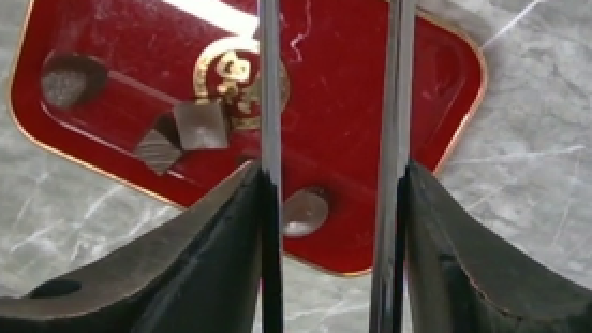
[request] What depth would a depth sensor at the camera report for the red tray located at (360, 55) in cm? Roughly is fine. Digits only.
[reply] 34
